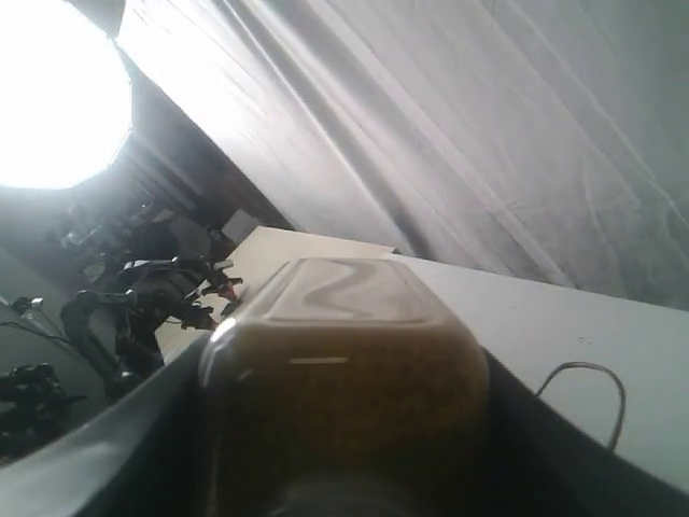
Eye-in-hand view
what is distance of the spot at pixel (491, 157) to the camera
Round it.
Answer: approx. 92 centimetres
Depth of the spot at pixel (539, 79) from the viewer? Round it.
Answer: approx. 68 centimetres
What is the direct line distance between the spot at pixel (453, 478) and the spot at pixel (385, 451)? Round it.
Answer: approx. 1 centimetre
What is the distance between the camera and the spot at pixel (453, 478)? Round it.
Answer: approx. 7 centimetres
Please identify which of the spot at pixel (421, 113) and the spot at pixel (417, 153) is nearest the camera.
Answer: the spot at pixel (421, 113)
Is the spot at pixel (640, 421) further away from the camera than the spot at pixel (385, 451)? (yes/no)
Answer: yes
